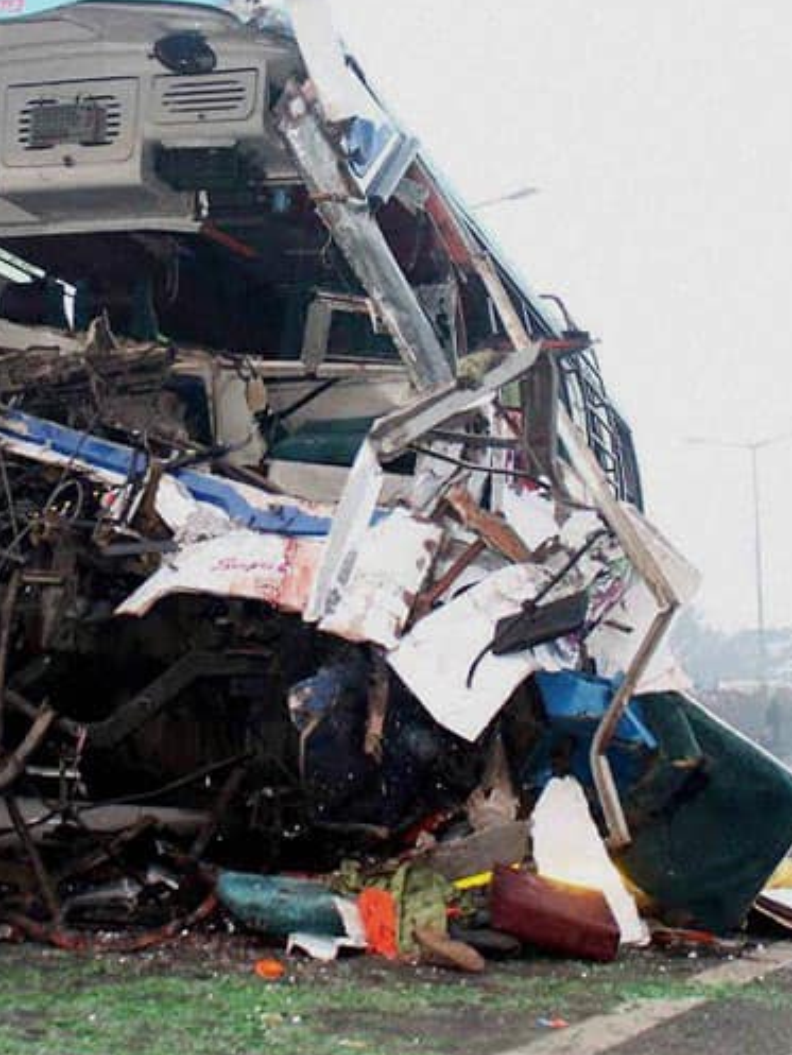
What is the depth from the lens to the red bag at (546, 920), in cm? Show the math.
Opposite edges: (487, 897), (620, 938)
True size across the view: about 36.8 cm
Size in the image = sqrt((620 - 487)^2 + (938 - 897)^2) = 139 px
Focal length: about 1750 px
Depth = focal length * true size / size in the image = 1750 * 36.8 / 139 = 463.3 cm
